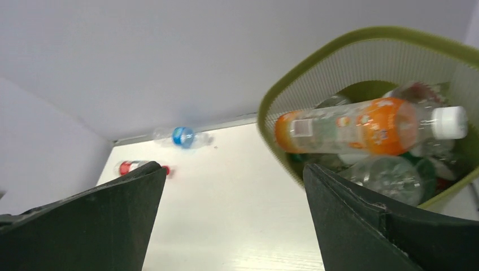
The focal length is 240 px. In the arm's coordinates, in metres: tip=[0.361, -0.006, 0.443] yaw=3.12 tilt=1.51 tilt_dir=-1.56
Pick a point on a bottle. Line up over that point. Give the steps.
Bottle: at (378, 126)
Spot straight below the gripper: (334, 265)
Gap right in the image ≈ 0.103 m
Gap up in the image ≈ 0.080 m
Image right, in the arm's axes = (cos(yaw), sin(yaw)) = (cos(3.12), sin(3.12)) = (-1.000, 0.022)
Image up, in the arm's axes = (-sin(yaw), cos(yaw)) = (-0.022, -1.000)
Move = gap right × image right + gap up × image up = 0.103 × (-1.000, 0.022) + 0.080 × (-0.022, -1.000) = (-0.105, -0.078) m
Target = tip + move = (0.361, -0.006) + (-0.105, -0.078) = (0.256, -0.084) m
Length of the move = √((-0.105)² + (-0.078)²) = 0.131 m
Lined up before the move (within 0.02 m)? 0.131 ≥ 0.02, so no
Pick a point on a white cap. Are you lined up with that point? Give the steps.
White cap: at (449, 117)
Spot straight below the gripper: (334, 265)
Gap right in the image ≈ 0.162 m
Gap up in the image ≈ 0.071 m
Image right, in the arm's axes = (cos(yaw), sin(yaw)) = (cos(3.12), sin(3.12)) = (-1.000, 0.022)
Image up, in the arm's axes = (-sin(yaw), cos(yaw)) = (-0.022, -1.000)
Move = gap right × image right + gap up × image up = 0.162 × (-1.000, 0.022) + 0.071 × (-0.022, -1.000) = (-0.164, -0.067) m
Target = tip + move = (0.361, -0.006) + (-0.164, -0.067) = (0.197, -0.073) m
Length of the move = √((-0.164)² + (-0.067)²) = 0.177 m
Lined up (within 0.02 m)? 0.177 ≥ 0.02, so no
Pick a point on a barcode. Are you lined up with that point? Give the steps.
Barcode: at (303, 124)
Spot straight below the gripper: (334, 265)
Gap right in the image ≈ 0.027 m (as if seen from straight overhead; perspective puts the point's pixel left of the landing spot)
Gap up in the image ≈ 0.133 m
Image right, in the arm's axes = (cos(yaw), sin(yaw)) = (cos(3.12), sin(3.12)) = (-1.000, 0.022)
Image up, in the arm's axes = (-sin(yaw), cos(yaw)) = (-0.022, -1.000)
Move = gap right × image right + gap up × image up = 0.027 × (-1.000, 0.022) + 0.133 × (-0.022, -1.000) = (-0.030, -0.132) m
Target = tip + move = (0.361, -0.006) + (-0.030, -0.132) = (0.331, -0.138) m
Length of the move = √((-0.030)² + (-0.132)²) = 0.135 m
Lined up (within 0.02 m)? 0.135 ≥ 0.02, so no
